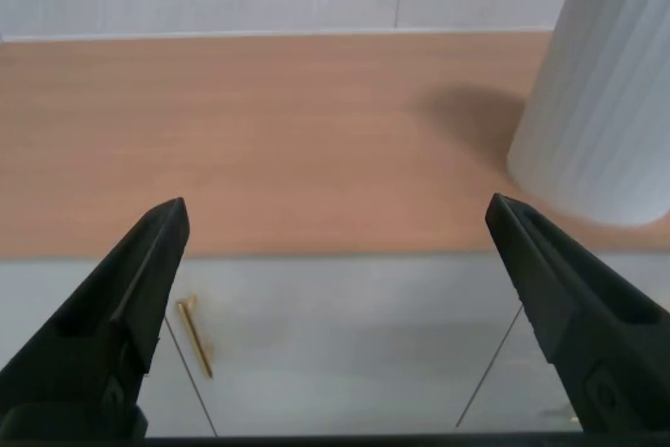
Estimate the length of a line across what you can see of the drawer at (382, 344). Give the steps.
True size ≈ 39.9 cm
Edge pixels: (179, 349), (500, 342)
Size in pixels = sqrt((500 - 179)^2 + (349 - 342)^2) = 321 px
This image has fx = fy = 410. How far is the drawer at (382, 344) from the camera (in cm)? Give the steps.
Depth = focal length * true size / size in pixels = 410 * 39.9 / 321 = 51.0 cm
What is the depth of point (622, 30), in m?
0.291
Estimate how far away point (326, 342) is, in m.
0.494
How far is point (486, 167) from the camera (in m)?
0.439
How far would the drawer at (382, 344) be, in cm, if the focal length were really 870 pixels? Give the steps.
Depth = focal length * true size / size in pixels = 870 * 39.9 / 321 = 108.1 cm
